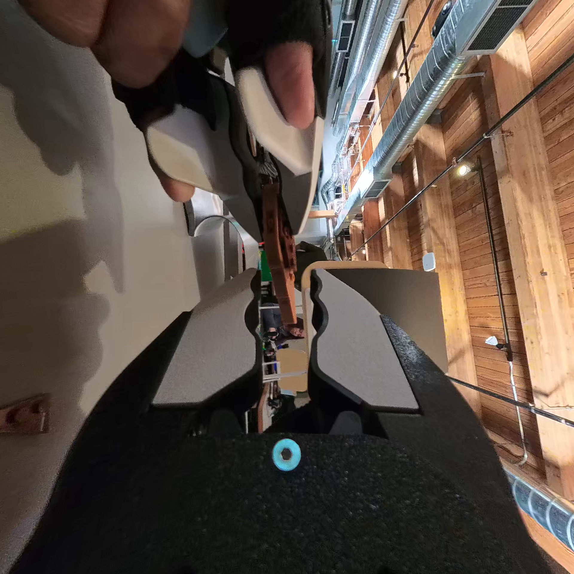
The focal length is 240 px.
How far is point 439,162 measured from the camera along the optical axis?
3581 millimetres

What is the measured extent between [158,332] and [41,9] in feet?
0.538

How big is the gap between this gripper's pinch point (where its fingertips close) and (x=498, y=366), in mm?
3831

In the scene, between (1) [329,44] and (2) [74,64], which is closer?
(1) [329,44]

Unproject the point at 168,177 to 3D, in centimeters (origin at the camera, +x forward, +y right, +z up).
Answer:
(10.1, -5.0, 4.6)

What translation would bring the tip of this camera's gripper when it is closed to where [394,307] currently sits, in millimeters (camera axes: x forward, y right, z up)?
(436, 259, -58)

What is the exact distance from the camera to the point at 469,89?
10.209ft

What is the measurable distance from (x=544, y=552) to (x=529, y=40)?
451.1 cm

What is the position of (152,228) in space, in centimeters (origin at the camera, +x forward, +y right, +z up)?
(18.2, -10.2, 4.4)

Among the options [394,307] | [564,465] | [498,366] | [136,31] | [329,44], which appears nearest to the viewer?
[136,31]

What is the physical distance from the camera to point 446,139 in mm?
3570

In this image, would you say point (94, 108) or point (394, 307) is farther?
point (394, 307)

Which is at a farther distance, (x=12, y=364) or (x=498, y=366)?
(x=498, y=366)

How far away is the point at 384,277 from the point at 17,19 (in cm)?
59.5

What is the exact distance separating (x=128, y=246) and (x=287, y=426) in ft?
0.537

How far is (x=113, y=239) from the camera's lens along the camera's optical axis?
0.456 feet

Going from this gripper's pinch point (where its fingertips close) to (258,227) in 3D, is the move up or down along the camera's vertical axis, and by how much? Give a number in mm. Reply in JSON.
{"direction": "up", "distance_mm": 24}

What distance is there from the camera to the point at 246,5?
3.07 inches

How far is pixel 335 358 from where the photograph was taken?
0.249 ft

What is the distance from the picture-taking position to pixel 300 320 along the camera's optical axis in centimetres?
207.3

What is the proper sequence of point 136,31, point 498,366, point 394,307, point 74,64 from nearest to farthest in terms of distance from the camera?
point 136,31
point 74,64
point 394,307
point 498,366

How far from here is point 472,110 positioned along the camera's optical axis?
3.085 m

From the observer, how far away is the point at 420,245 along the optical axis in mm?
4331

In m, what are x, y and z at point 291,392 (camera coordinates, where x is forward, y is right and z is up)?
(1.839, 0.033, -0.807)

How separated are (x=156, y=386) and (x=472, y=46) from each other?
132.30 inches

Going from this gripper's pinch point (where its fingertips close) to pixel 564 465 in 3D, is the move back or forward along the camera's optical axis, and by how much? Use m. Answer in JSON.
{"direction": "forward", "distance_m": 1.790}

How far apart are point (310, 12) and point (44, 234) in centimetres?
12.9
